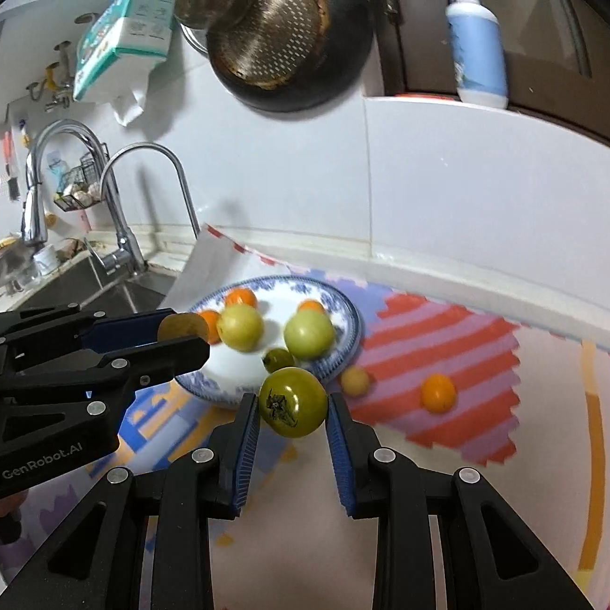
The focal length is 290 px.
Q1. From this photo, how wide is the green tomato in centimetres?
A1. Approximately 2.8 centimeters

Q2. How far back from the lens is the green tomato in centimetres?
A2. Approximately 10.3 centimeters

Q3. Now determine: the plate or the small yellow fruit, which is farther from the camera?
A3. The plate

